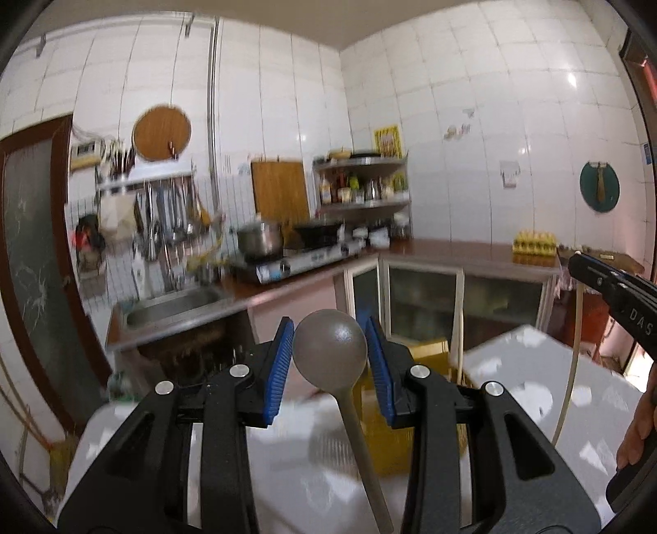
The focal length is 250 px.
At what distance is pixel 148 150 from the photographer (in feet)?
3.426

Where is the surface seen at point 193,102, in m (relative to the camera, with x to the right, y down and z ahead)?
(-0.836, -0.991, 1.181)

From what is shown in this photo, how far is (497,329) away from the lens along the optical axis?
1149 millimetres

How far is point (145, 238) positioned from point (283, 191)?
969 millimetres

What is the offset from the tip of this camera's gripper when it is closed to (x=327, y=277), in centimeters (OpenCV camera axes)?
(-0.4, 4.2, 115.6)

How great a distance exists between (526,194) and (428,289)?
0.963 m

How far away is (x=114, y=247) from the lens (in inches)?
39.04

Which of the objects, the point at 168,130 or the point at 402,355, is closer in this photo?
the point at 402,355

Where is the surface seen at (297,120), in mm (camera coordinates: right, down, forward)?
(-240, -1097, 1749)

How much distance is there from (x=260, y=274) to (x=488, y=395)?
3.589ft

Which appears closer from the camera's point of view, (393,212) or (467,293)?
(467,293)

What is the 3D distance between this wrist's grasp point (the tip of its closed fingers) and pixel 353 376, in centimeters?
3.1

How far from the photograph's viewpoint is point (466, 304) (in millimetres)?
1255

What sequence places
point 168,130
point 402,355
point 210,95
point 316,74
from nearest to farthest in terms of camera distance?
1. point 402,355
2. point 168,130
3. point 210,95
4. point 316,74

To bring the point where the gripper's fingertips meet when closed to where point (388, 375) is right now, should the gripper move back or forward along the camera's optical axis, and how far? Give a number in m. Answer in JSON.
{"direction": "back", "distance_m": 0.052}

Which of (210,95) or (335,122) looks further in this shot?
(335,122)

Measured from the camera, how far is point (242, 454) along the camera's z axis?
46 mm

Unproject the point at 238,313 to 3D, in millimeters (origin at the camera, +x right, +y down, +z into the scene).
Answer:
(-391, 225, 1046)

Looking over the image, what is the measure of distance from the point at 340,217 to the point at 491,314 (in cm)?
135.6

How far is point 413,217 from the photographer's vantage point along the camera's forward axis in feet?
6.442

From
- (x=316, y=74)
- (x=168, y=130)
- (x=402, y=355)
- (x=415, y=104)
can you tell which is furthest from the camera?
(x=316, y=74)

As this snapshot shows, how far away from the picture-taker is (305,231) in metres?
1.513

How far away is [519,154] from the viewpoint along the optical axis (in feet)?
4.010

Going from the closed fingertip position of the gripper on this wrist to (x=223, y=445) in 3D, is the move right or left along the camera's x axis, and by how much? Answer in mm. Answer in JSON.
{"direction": "left", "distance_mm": 25}

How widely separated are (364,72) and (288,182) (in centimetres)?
134.4

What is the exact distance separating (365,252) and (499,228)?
3.223 ft

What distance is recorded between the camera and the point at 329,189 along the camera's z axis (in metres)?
1.927
